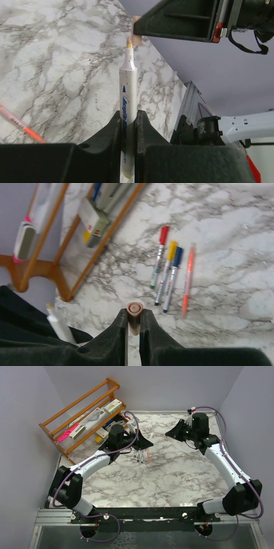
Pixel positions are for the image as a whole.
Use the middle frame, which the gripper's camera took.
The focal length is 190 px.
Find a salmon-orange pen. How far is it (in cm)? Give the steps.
Location: (187, 276)
Edges: (184, 316), (193, 243)
Span in pixels = sqrt((193 - 184)^2 + (316 - 243)^2) = 74 px
Real span ≈ 14.9 cm
Depth = focal length * real span / span in pixels = 190 * 14.9 / 74 = 38.3 cm
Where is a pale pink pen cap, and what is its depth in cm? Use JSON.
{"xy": [135, 314], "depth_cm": 13.2}
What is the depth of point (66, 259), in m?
0.700
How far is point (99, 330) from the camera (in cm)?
56.6
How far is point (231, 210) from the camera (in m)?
0.333
